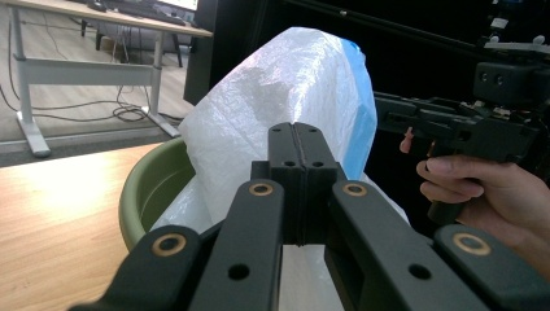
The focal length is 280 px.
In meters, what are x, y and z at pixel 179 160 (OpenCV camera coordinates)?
(-0.086, 0.004, 0.254)

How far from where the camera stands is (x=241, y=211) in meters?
0.07

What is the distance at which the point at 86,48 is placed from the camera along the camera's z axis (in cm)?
311.7

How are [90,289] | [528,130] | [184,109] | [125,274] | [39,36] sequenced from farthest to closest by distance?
[39,36] → [184,109] → [90,289] → [528,130] → [125,274]

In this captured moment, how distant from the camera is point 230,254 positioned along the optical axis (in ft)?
0.18

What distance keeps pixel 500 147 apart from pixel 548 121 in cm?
4.6

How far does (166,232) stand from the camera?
6.2 cm

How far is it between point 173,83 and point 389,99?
3025 mm

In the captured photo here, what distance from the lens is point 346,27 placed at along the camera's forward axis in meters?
1.25

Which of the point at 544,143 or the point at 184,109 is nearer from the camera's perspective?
the point at 544,143

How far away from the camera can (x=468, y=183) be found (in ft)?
0.77

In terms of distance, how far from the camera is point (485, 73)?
0.23 meters

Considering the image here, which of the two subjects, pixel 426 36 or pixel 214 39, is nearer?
pixel 426 36

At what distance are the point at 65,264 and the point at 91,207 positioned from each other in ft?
0.34

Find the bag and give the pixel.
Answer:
[279,83]

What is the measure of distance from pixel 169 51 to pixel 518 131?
147.11 inches

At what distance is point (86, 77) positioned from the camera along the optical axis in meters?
1.67

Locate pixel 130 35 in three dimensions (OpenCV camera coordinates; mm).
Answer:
(-1372, -1141, 2654)
